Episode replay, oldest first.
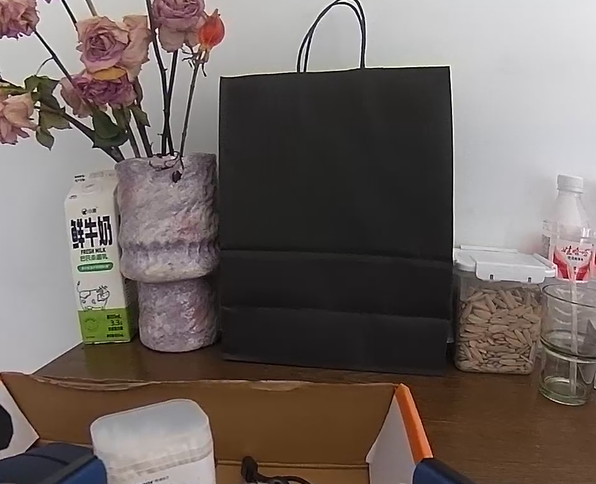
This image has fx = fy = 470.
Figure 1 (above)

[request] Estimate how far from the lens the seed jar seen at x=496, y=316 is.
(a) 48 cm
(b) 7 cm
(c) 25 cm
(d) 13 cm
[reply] (a)
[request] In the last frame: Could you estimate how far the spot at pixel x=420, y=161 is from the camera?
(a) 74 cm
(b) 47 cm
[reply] (b)
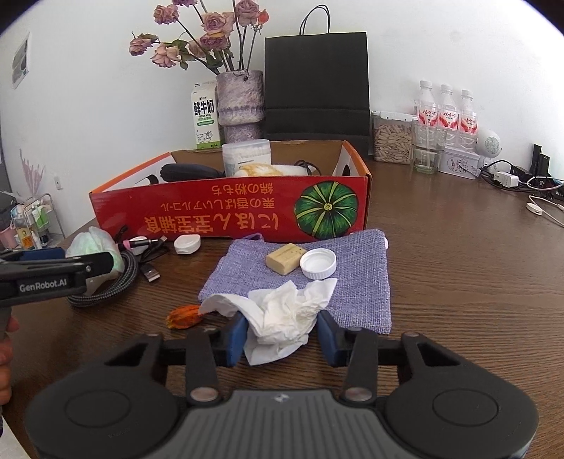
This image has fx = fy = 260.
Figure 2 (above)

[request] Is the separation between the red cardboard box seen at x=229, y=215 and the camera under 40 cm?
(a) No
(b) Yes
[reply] (b)
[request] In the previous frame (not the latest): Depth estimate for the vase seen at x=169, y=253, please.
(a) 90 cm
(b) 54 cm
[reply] (b)
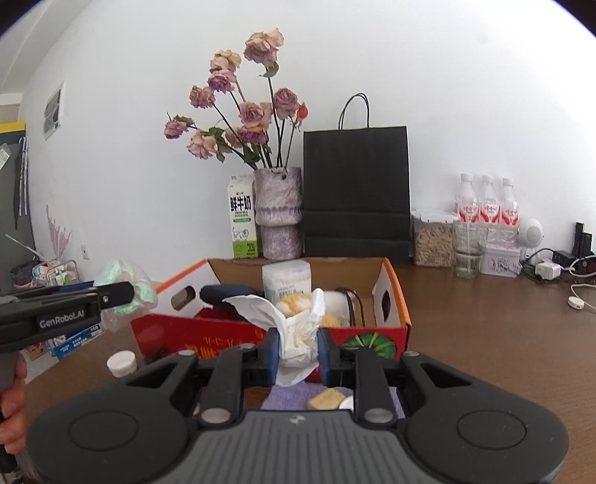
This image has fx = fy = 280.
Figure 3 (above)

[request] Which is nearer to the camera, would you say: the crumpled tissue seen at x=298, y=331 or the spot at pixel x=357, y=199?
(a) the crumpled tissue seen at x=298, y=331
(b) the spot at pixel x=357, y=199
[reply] (a)
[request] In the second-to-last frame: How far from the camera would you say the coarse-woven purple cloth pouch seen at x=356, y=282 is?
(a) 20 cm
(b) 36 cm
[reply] (a)
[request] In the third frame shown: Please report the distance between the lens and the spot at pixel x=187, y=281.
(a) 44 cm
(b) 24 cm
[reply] (a)
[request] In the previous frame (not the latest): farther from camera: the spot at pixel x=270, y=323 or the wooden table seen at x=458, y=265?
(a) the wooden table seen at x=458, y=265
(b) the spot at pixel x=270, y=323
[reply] (a)
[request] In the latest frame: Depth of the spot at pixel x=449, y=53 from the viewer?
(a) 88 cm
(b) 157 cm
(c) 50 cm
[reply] (c)
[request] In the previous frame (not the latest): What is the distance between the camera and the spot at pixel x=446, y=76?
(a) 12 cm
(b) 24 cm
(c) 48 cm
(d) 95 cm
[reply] (c)
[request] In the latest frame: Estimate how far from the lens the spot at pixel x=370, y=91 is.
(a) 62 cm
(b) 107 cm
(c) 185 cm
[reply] (a)
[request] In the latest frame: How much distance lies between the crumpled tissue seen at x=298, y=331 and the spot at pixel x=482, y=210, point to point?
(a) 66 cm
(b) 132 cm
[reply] (a)
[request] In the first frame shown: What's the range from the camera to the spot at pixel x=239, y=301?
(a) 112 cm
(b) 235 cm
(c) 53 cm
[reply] (c)
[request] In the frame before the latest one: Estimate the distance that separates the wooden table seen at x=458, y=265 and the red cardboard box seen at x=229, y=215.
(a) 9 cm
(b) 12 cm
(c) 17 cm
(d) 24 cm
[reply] (d)
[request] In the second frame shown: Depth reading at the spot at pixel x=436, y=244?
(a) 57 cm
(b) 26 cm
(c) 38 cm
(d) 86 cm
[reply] (b)
